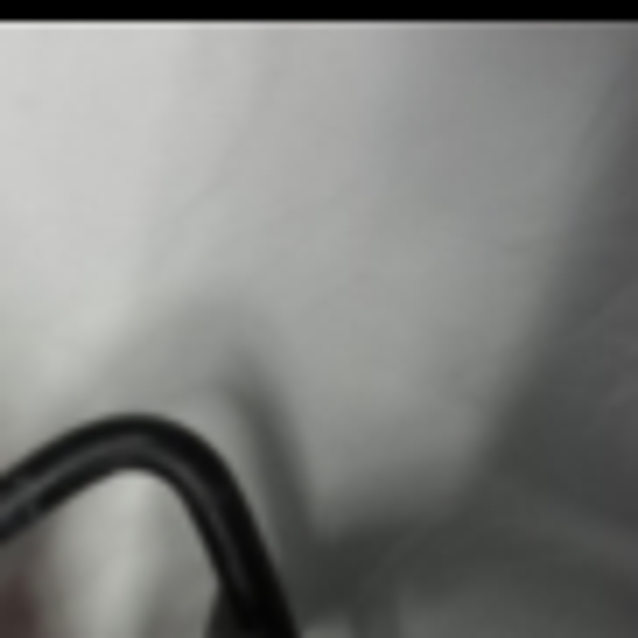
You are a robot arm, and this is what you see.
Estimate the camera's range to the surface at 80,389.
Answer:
15.0 centimeters
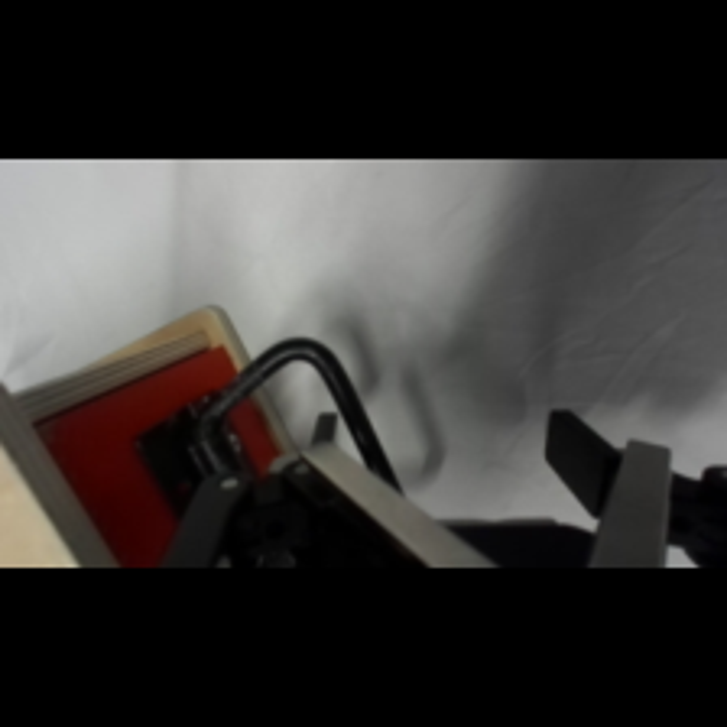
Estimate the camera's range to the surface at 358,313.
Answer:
17.4 centimeters
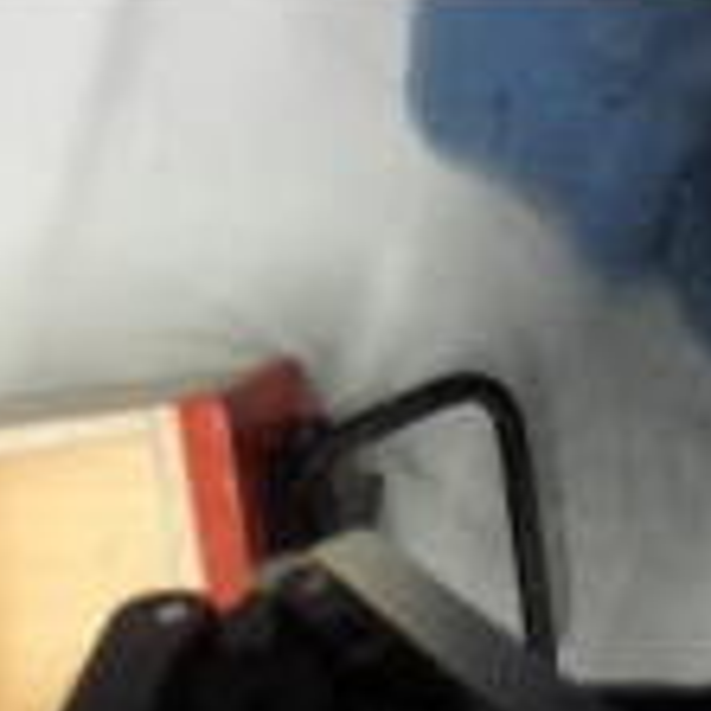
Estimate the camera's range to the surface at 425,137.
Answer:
21.6 centimeters
